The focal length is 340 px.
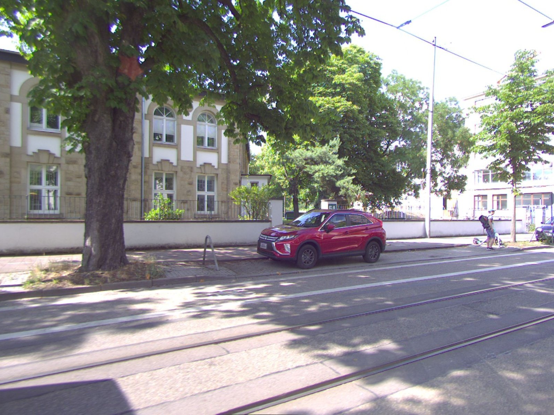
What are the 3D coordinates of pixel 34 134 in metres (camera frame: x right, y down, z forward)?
(-11.07, -3.23, 15.24)

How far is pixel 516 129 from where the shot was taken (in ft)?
55.6

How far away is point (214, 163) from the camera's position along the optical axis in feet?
65.0

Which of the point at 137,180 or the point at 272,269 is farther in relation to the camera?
the point at 137,180

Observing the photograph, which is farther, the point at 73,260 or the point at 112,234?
the point at 73,260

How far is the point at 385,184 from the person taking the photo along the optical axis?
3129cm

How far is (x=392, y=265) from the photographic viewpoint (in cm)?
1018

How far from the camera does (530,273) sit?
859 cm

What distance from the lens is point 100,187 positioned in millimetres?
7421

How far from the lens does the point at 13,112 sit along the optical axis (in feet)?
48.5

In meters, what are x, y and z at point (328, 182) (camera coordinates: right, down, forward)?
(3.29, -1.56, 22.14)

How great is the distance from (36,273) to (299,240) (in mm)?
6309

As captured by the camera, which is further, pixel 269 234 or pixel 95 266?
pixel 269 234

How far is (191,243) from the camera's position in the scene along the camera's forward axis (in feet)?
42.2

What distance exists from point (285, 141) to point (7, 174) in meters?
12.3

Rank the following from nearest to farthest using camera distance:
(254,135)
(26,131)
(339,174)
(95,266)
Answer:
(95,266)
(254,135)
(26,131)
(339,174)

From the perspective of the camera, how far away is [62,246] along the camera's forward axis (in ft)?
34.9

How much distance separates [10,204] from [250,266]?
40.7 ft

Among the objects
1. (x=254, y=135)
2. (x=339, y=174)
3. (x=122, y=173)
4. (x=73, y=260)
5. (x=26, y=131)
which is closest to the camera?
(x=122, y=173)

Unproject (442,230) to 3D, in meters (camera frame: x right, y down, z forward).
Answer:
(10.04, 1.34, 21.06)

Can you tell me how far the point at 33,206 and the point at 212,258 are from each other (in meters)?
11.9

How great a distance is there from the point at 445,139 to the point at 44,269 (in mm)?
32564

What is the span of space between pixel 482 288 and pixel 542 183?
56.2 meters
